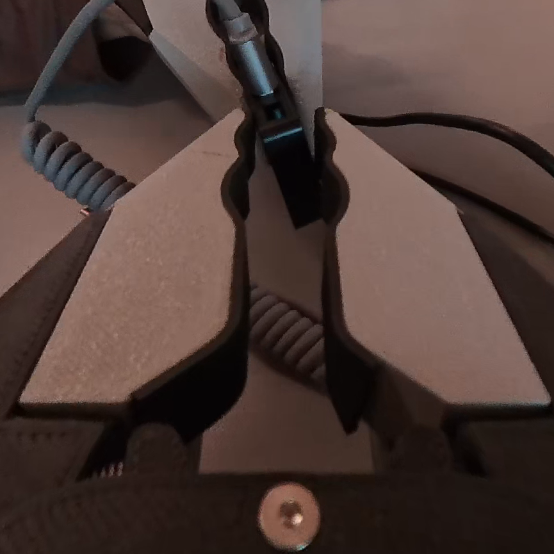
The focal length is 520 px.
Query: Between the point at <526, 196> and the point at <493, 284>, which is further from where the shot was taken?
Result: the point at <526, 196>
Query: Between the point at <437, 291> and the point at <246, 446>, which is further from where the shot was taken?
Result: the point at <246, 446>
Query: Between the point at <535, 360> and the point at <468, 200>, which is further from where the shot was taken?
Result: the point at <468, 200>
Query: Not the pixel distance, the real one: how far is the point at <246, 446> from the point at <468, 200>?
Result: around 12.9 cm
